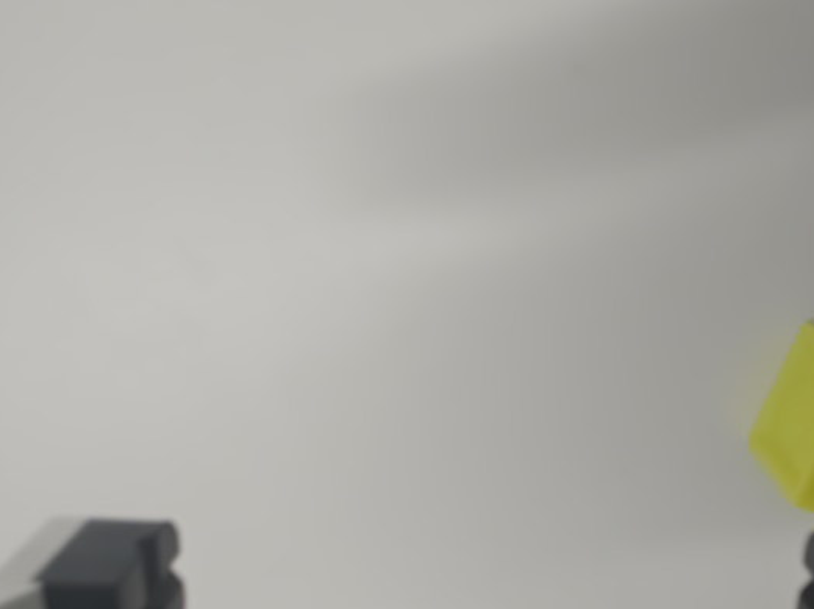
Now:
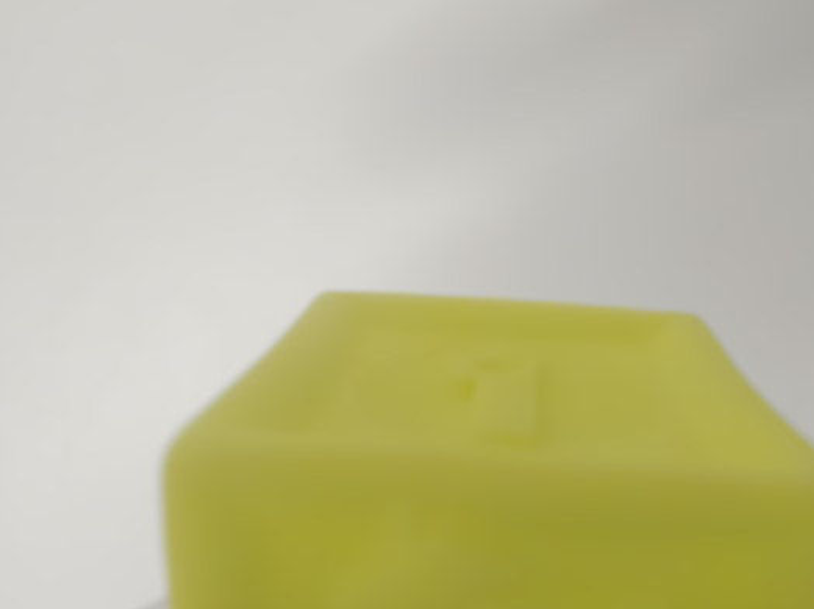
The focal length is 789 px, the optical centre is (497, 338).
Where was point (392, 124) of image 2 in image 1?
[779, 260]
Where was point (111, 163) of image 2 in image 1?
[502, 219]
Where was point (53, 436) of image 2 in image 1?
[332, 451]
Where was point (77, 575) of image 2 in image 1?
[296, 587]
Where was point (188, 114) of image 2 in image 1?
[594, 198]
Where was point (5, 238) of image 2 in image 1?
[368, 257]
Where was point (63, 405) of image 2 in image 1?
[355, 425]
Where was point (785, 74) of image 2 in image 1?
out of view
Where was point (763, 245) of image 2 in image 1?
out of view
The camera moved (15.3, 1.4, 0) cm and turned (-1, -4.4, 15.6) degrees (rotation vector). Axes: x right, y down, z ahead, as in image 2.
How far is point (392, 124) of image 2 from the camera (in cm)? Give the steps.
In image 1: (779, 260)
Lens distortion: small
Without the rotation = (779, 260) rotated by (1, 4.4, -15.6) degrees = (815, 160)
Shift in x = 815 - 392 = 423 px
Pixels from centre = 815 - 497 = 318 px
Depth = (focal length × move right - pixels from centre × move ahead) / shift = (789 × 15.3 - 318 × 0) / 423 = (12071.7 - 0) / 423 = 12071.7 / 423 = 28.5 cm
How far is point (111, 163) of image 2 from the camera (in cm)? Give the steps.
In image 1: (502, 219)
Lens distortion: small
Without the rotation = (502, 219) rotated by (1, 4.4, -15.6) degrees = (528, 200)
Shift in x = 528 - 111 = 417 px
Pixels from centre = 528 - 497 = 31 px
Depth = (focal length × move right - pixels from centre × move ahead) / shift = (789 × 15.3 - 31 × 0) / 417 = (12071.7 - 0) / 417 = 12071.7 / 417 = 28.9 cm
